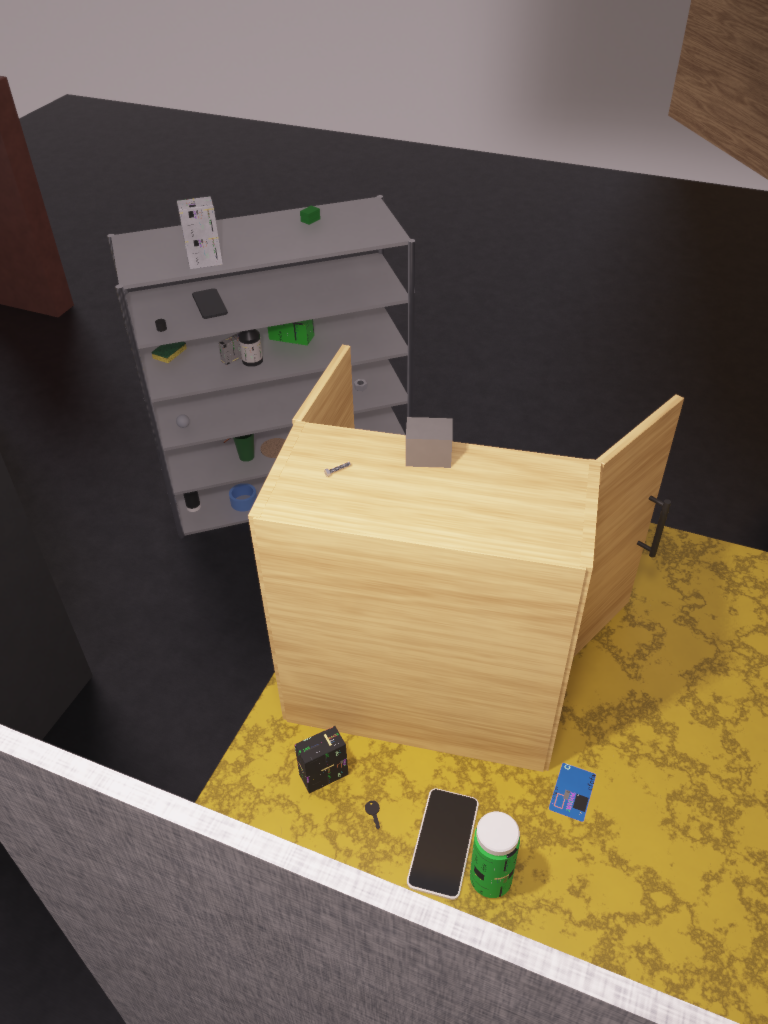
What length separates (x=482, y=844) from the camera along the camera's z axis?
1133mm

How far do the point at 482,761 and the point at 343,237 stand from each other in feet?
5.443

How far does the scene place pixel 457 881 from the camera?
4.042ft

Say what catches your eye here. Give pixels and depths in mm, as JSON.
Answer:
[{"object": "block", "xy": [428, 442], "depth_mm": 1154}, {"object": "card", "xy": [572, 792], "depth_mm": 1336}]

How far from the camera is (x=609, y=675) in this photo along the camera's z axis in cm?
149.4

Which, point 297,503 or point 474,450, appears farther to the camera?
point 474,450

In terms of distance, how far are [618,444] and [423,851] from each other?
25.63 inches

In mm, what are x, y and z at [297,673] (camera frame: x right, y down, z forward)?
(-133, 248, 1333)

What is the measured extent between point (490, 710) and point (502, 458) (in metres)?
0.378

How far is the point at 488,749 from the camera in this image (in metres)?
1.355

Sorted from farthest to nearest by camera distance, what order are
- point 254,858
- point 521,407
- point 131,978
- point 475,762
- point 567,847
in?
1. point 521,407
2. point 475,762
3. point 567,847
4. point 131,978
5. point 254,858

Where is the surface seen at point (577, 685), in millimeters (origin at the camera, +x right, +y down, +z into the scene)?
(331, 296, 1480)

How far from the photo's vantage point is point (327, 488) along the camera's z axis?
1.156m

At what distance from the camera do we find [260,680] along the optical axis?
2527 millimetres

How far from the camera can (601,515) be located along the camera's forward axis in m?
1.273

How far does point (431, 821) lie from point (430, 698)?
7.26 inches

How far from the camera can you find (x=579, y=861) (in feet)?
4.129

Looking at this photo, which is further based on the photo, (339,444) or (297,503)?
(339,444)
